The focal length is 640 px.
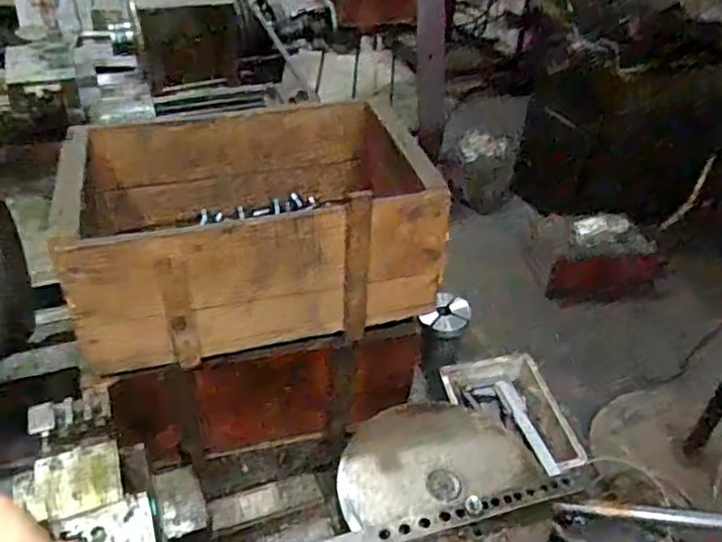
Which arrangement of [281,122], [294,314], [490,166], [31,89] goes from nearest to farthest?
1. [294,314]
2. [281,122]
3. [31,89]
4. [490,166]

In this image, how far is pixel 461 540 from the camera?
1.775 ft

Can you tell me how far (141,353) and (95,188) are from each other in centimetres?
21.6

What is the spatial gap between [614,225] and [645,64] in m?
0.593

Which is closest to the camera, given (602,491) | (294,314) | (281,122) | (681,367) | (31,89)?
(294,314)

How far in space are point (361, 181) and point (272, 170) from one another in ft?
0.368

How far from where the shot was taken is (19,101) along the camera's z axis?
117.6cm

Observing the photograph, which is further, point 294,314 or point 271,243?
point 294,314

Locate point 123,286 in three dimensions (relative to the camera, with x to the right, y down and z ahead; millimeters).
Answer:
(-216, 14, 582)

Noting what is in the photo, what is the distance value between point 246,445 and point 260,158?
348 mm

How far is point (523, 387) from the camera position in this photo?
2.774 feet

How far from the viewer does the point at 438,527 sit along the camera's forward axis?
0.542m

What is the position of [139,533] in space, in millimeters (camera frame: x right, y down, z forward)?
(-163, 193, 471)

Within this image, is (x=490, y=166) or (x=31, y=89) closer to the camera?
(x=31, y=89)

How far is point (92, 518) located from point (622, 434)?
6.471 ft

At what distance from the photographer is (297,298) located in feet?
2.109

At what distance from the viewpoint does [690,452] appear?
1848 mm

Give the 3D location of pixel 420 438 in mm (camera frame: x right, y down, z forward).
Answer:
(57, 161, 613)

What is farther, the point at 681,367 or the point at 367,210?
the point at 681,367

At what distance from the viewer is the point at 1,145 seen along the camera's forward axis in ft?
4.058

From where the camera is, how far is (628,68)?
238.3cm

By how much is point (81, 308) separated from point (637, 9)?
7.713 feet

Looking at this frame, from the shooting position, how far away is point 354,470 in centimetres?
57.7
